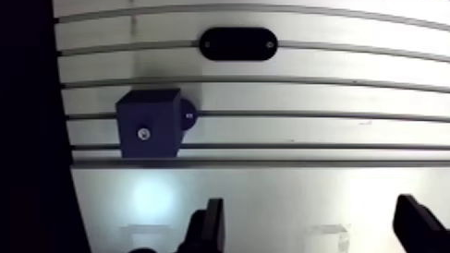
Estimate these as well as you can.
Q1. From where this photo was taken, how far away is the holder? (in cm)
A1. 45

Q2. How long is the holder at its longest point? (in cm)
A2. 11

Q3. What is the true 3D distance from the holder at column 238, row 43 to the block at column 149, row 124? (in cm)
A3. 16

Q4. How far does the camera sit from the block? (in cm)
A4. 43

